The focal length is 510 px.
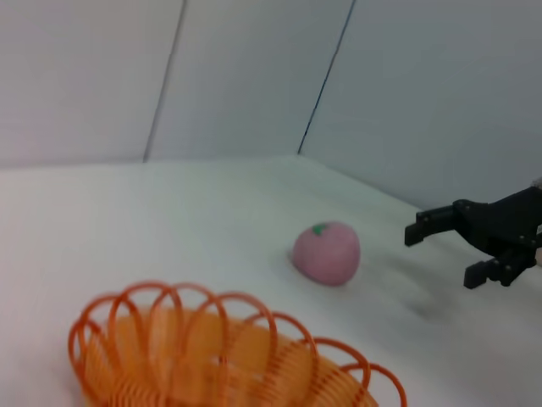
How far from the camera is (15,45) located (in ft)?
1.407

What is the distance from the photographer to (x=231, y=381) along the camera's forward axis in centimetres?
28.5

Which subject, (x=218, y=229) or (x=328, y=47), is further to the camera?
(x=328, y=47)

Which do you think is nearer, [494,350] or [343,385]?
[343,385]

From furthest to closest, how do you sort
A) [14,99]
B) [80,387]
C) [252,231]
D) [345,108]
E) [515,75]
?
[345,108]
[515,75]
[252,231]
[14,99]
[80,387]

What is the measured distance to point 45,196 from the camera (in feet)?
1.466

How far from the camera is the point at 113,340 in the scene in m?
0.264

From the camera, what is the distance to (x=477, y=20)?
2.427ft

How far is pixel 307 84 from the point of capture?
2.686 feet

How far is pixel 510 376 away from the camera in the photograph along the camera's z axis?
0.421 meters

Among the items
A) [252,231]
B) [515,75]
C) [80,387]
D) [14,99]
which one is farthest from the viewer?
[515,75]

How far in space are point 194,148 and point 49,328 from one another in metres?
0.408

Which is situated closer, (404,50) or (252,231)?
(252,231)

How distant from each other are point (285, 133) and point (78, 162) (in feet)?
1.261

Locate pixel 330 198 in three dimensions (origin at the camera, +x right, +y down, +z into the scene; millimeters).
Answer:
(92, -11, 727)

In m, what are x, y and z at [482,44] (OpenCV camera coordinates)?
(0.308, -0.230, 0.741)

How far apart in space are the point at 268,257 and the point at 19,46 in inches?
10.91

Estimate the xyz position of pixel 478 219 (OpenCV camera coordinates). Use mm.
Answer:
(189, 11, 461)

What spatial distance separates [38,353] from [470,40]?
70.4 cm

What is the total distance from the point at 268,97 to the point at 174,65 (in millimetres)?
204

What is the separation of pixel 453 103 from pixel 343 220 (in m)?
0.276

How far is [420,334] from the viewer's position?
0.435m

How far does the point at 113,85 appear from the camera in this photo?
523 mm
